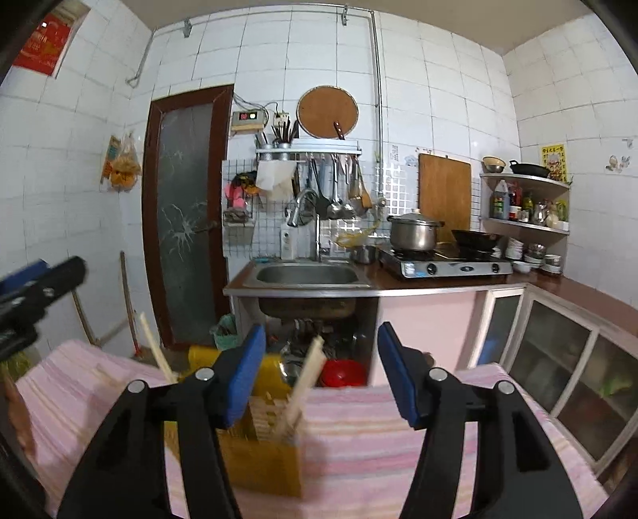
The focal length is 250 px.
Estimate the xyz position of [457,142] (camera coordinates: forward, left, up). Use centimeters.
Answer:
(138.7, -97.3, 84.5)

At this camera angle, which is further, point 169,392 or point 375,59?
point 375,59

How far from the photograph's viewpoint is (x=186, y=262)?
1488mm

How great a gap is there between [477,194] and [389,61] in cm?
114.5

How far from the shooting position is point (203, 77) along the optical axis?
1.18 m

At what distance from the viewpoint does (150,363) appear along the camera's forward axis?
1397mm

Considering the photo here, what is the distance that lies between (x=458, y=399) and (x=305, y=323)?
1.37 meters

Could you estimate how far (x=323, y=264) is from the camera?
1.32 metres

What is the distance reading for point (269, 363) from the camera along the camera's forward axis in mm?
236

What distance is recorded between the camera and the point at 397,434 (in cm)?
28.3

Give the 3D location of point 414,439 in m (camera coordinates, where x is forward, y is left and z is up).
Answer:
(0.270, -0.139, -0.258)

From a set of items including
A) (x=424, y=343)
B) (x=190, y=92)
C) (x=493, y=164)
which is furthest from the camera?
(x=493, y=164)

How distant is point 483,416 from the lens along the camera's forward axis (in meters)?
0.06

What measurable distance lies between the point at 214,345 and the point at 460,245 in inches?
70.00

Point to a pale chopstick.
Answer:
(307,372)

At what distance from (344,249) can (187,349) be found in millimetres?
1405

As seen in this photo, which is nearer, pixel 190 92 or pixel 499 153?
pixel 190 92

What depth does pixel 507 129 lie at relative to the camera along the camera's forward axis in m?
1.37
